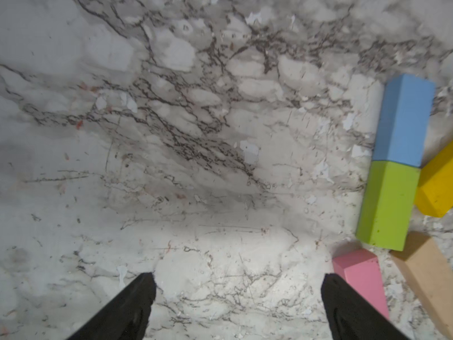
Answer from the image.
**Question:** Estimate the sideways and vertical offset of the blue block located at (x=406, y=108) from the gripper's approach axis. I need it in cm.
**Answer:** right: 12.4 cm and up: 6.5 cm

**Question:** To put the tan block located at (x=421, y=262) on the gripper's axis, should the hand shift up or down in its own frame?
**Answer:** down

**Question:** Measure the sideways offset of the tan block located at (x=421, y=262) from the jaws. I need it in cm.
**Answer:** right: 14.6 cm

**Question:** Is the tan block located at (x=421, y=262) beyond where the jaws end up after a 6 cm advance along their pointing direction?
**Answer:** no

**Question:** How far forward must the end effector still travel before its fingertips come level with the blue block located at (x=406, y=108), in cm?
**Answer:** 8.2 cm

